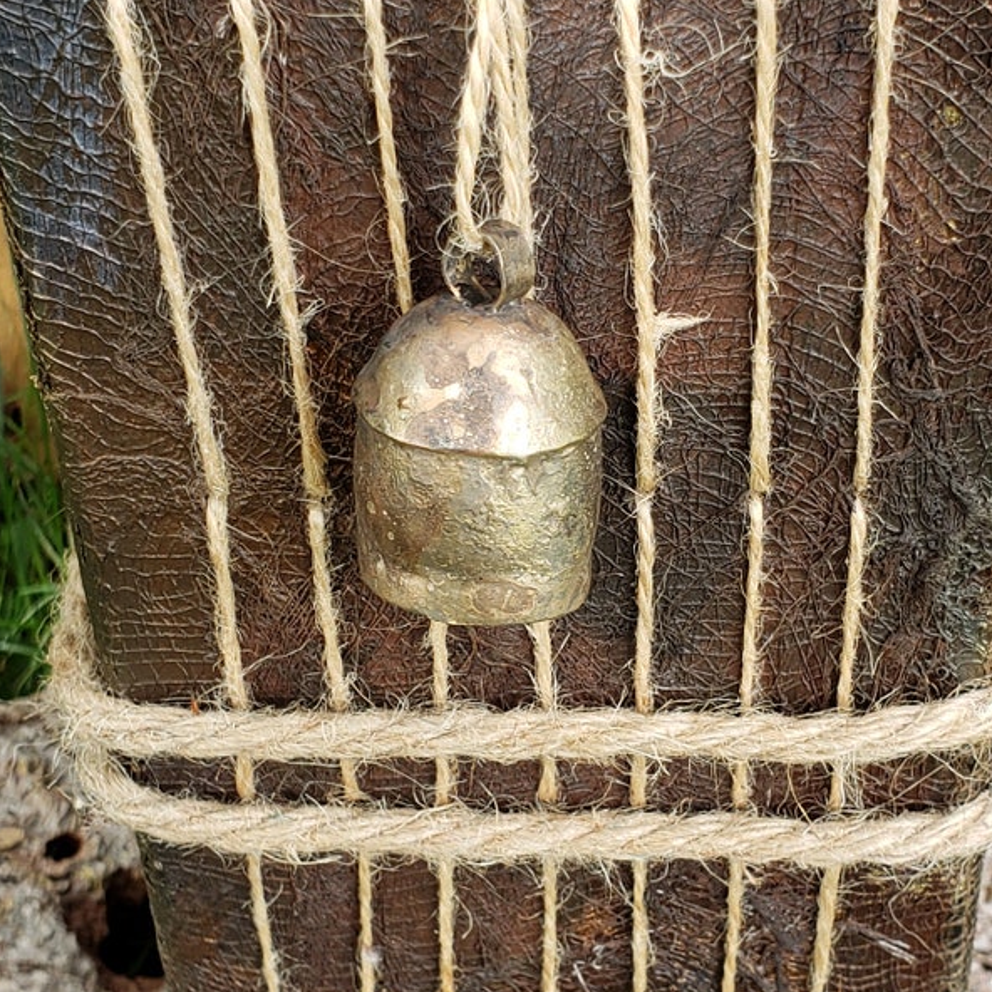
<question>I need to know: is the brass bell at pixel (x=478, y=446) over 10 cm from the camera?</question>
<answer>Yes</answer>
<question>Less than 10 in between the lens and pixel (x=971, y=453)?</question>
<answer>No</answer>
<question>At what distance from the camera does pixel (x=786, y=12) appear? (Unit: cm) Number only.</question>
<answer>35</answer>
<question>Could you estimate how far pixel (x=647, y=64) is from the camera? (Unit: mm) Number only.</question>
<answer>355</answer>
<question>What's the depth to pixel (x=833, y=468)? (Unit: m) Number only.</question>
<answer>0.38</answer>
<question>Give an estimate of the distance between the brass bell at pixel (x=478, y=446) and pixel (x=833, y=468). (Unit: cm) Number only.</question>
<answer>6</answer>
